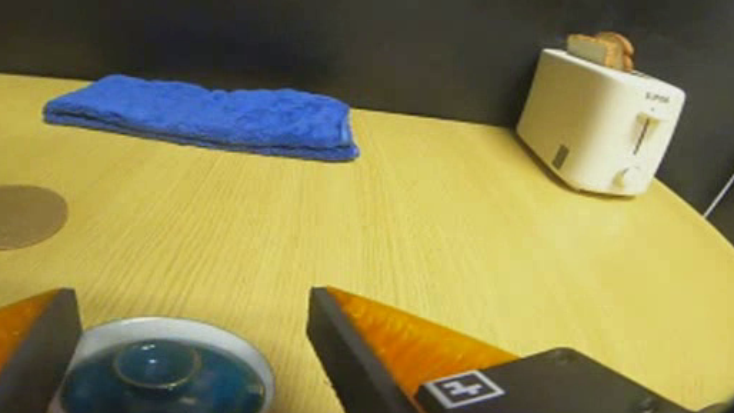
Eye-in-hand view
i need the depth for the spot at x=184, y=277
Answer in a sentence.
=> The distance from the camera to the spot at x=184, y=277 is 24.0 centimeters.
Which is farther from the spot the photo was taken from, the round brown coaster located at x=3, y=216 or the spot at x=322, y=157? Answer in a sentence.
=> Seen from the camera, of the round brown coaster located at x=3, y=216 and the spot at x=322, y=157 the further one is the spot at x=322, y=157.
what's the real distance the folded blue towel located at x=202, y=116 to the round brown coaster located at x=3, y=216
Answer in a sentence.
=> Measured point to point, the folded blue towel located at x=202, y=116 and the round brown coaster located at x=3, y=216 are 25.8 centimeters apart.
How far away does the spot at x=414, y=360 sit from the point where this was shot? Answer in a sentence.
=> The depth of the spot at x=414, y=360 is 10.8 centimeters.
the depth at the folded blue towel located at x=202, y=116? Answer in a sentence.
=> The folded blue towel located at x=202, y=116 appears at a camera distance of 43.8 centimeters.
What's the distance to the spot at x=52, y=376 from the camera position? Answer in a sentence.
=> The spot at x=52, y=376 has a depth from the camera of 9.3 centimeters.
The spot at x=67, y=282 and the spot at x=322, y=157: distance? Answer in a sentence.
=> Measured point to point, the spot at x=67, y=282 and the spot at x=322, y=157 are 28.0 centimeters apart.
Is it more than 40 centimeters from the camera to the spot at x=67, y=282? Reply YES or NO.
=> NO.
